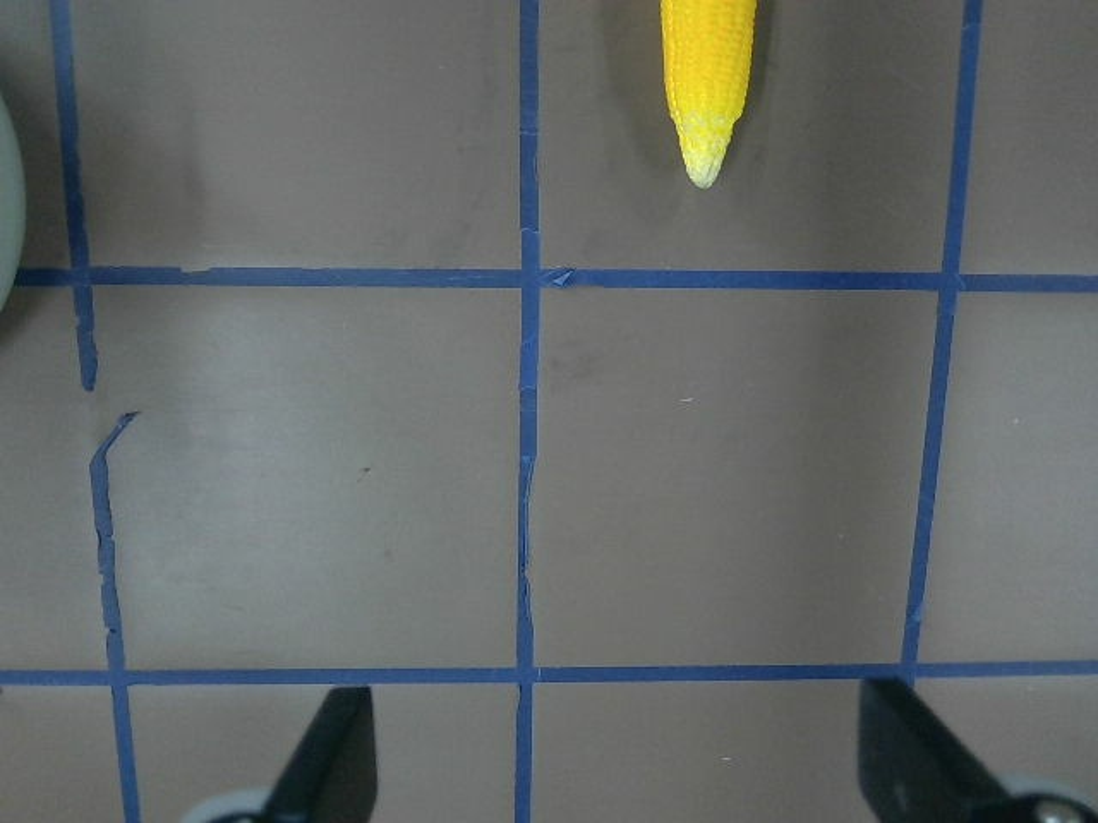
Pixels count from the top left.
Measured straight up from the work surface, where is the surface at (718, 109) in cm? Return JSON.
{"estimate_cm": 4.0}
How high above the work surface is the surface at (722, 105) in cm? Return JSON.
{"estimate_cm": 4.0}
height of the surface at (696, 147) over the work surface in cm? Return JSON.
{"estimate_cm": 3.3}
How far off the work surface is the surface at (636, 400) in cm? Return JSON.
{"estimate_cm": 0.0}
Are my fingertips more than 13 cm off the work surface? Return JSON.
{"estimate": true}
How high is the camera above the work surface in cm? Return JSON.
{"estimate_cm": 44.8}
